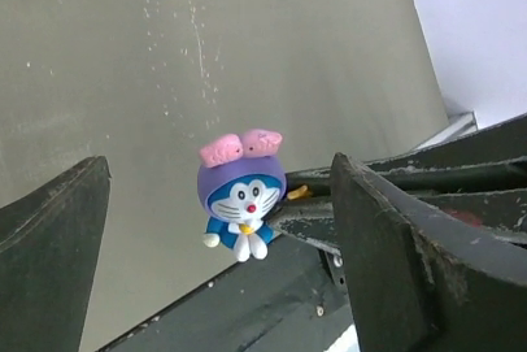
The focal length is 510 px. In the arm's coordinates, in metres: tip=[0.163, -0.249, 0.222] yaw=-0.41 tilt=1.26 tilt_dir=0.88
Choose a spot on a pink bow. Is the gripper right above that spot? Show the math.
Pink bow: pixel (257, 142)
Where the gripper would land: (206, 170)
Offset right in the picture ≈ 0.012 m
Offset up in the picture ≈ 0.008 m
Picture right, in the arm's axes = (cos(yaw), sin(yaw)) = (cos(-0.41), sin(-0.41)) = (0.917, -0.399)
Picture up, in the arm's axes = (-sin(yaw), cos(yaw)) = (0.399, 0.917)
Move = offset right * picture right + offset up * picture up = 0.012 * (0.917, -0.399) + 0.008 * (0.399, 0.917) = (0.014, 0.003) m
New position = tip + move = (0.163, -0.249) + (0.014, 0.003) = (0.177, -0.246) m
Length of the move = sqrt(0.014^2 + 0.003^2) = 0.014 m
Lined up (within 0.02 m)? 0.014 < 0.02, so yes
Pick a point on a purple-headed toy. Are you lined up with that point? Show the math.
Purple-headed toy: pixel (240, 181)
Where the gripper would land: (206, 170)
Offset right in the picture ≈ 0.010 m
Offset up in the picture ≈ -0.003 m
Picture right, in the arm's axes = (cos(yaw), sin(yaw)) = (cos(-0.41), sin(-0.41)) = (0.917, -0.399)
Picture up, in the arm's axes = (-sin(yaw), cos(yaw)) = (0.399, 0.917)
Move = offset right * picture right + offset up * picture up = 0.010 * (0.917, -0.399) + (-0.003) * (0.399, 0.917) = (0.008, -0.007) m
New position = tip + move = (0.163, -0.249) + (0.008, -0.007) = (0.171, -0.256) m
Length of the move = sqrt(0.008^2 + (-0.007)^2) = 0.011 m
Lined up (within 0.02 m)? 0.011 < 0.02, so yes
